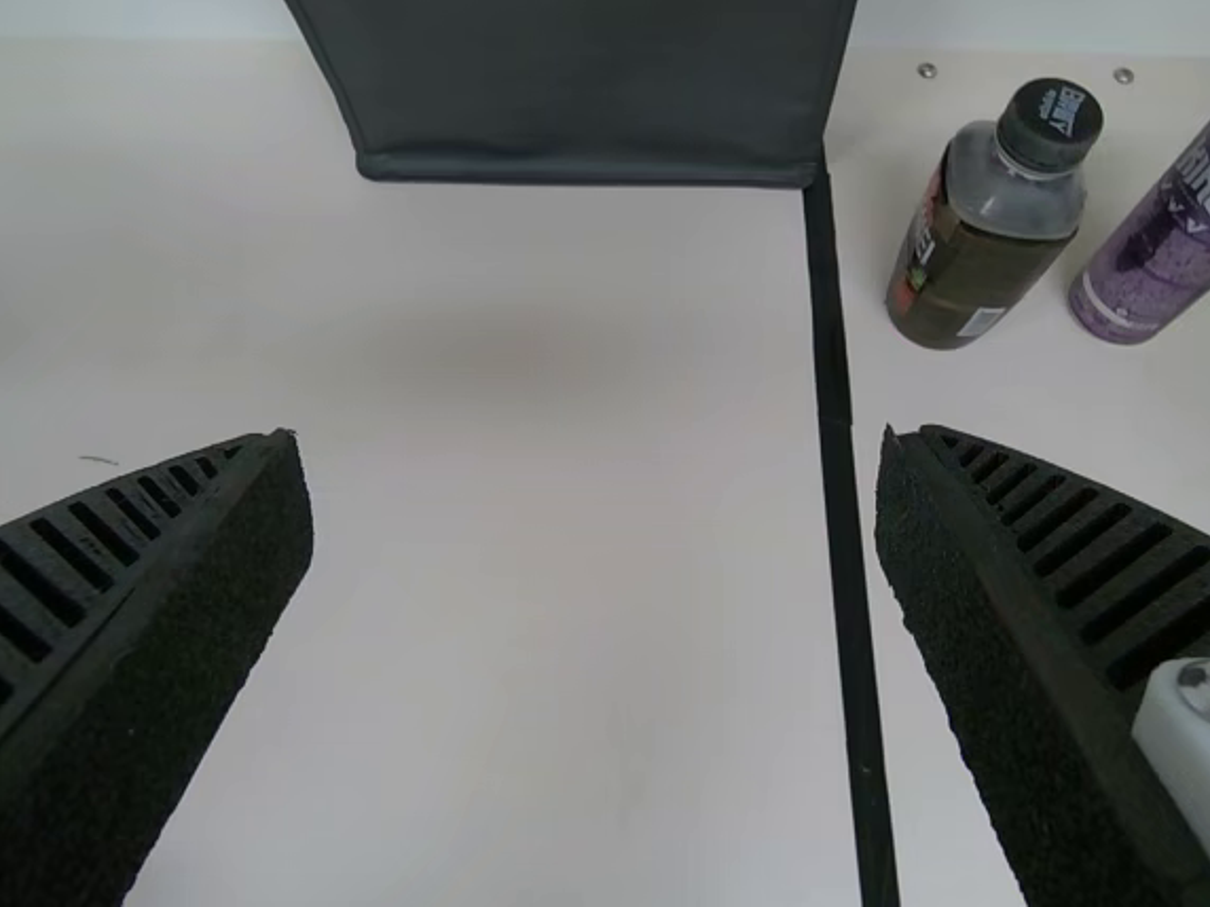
Can you tell whether the bottle located at (991, 220) is broader than 9 cm?
a) Yes
b) No

b) No

Could you estimate how far the purple can located at (1206, 216) is from the camera?
a) 28 cm
b) 40 cm

b) 40 cm

